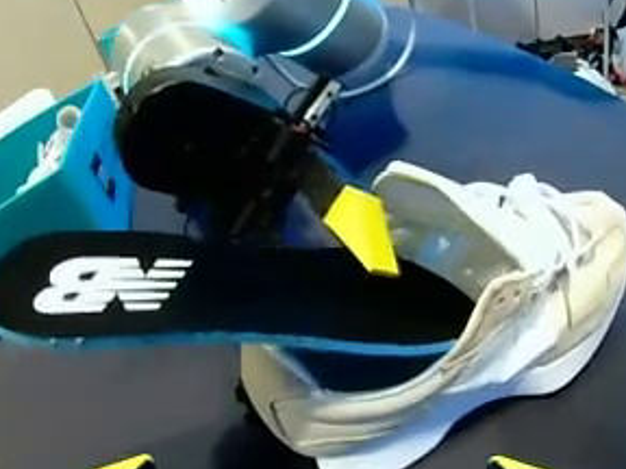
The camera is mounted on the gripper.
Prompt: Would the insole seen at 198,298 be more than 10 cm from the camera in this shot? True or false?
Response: true

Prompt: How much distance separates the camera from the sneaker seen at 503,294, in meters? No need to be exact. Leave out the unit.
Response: 0.20

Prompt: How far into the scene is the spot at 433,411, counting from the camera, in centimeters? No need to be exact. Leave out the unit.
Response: 22

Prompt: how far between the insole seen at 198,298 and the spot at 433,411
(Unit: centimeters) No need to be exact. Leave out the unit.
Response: 14

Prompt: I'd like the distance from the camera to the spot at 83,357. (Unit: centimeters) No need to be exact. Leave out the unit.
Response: 39

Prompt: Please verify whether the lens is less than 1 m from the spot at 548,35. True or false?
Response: false

